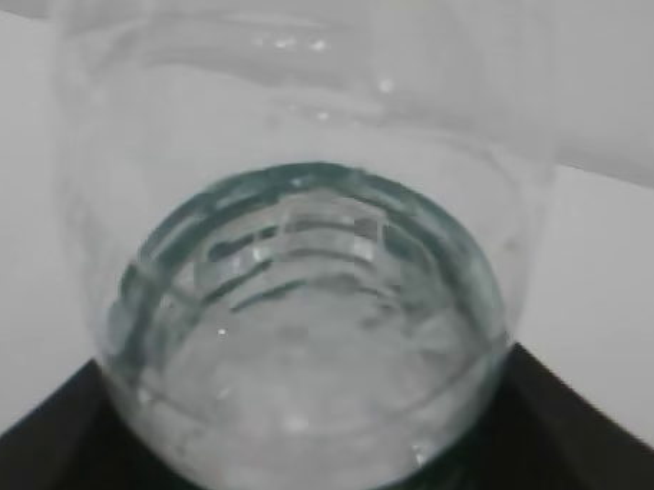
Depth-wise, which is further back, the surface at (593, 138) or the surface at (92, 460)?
surface at (593, 138)

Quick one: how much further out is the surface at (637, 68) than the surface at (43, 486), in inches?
9.4

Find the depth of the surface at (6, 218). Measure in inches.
10.3

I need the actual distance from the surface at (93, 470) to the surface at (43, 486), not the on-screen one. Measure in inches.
0.6

